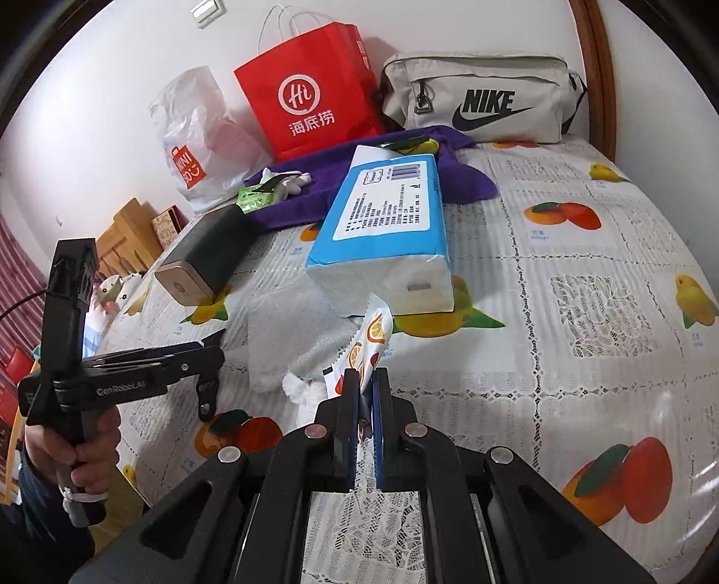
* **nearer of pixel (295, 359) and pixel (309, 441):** pixel (309, 441)
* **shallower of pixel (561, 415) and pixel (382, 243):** pixel (561, 415)
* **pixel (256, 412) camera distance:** 6.9 inches
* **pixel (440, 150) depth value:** 12.0 inches
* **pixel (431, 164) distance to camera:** 8.7 inches
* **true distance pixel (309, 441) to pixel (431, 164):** 9.3 inches
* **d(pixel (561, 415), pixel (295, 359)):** 7.0 inches
